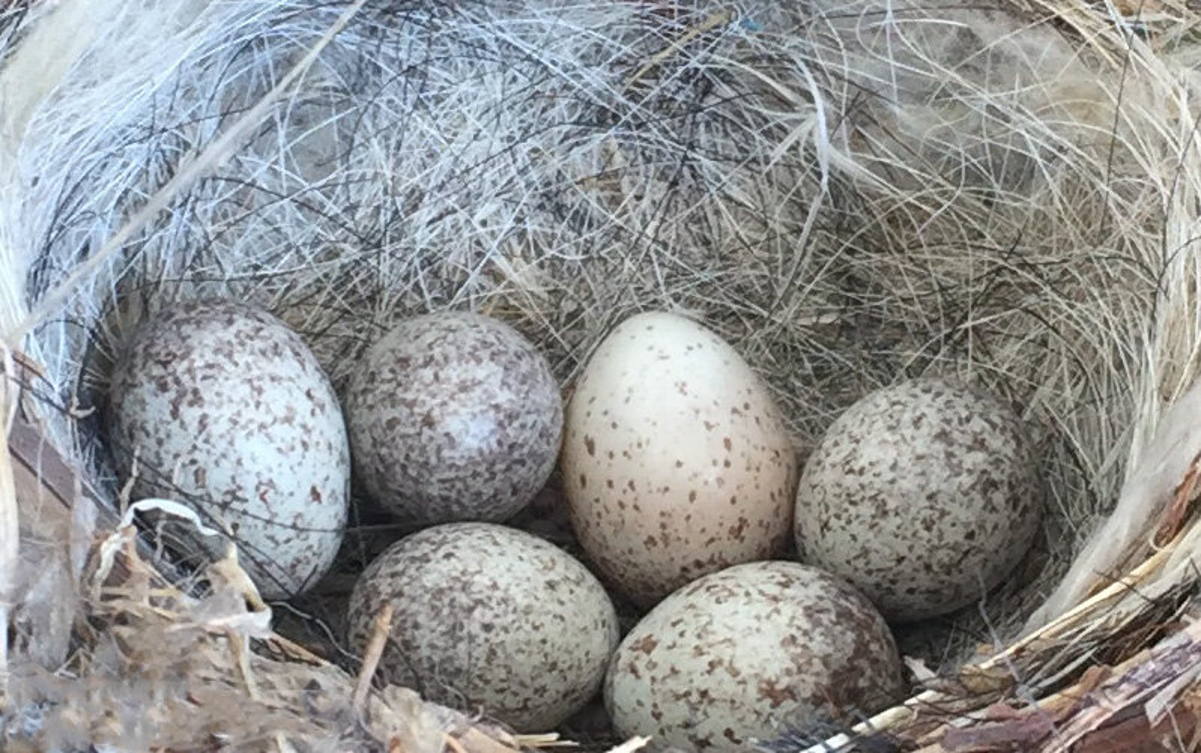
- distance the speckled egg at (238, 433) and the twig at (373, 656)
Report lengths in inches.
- 1.3 inches
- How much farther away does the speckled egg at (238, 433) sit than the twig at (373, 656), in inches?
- 1.2 inches
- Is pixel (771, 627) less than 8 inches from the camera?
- yes
